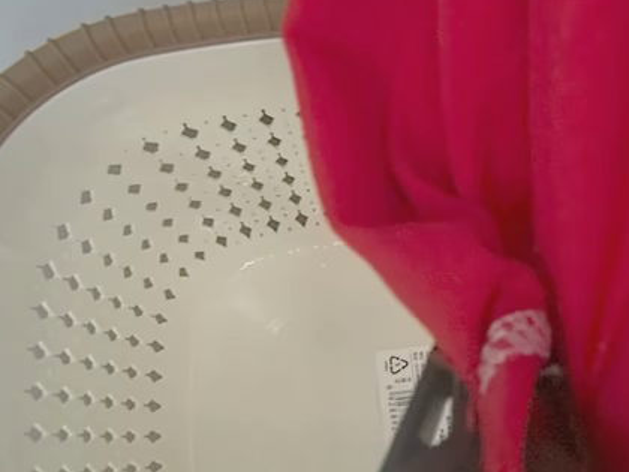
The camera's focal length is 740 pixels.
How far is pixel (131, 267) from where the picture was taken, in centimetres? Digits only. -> 28.7
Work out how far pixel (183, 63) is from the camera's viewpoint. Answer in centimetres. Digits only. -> 22.8
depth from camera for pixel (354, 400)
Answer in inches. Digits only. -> 12.7
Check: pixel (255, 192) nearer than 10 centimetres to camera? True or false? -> False.
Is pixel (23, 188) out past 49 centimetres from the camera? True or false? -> False.
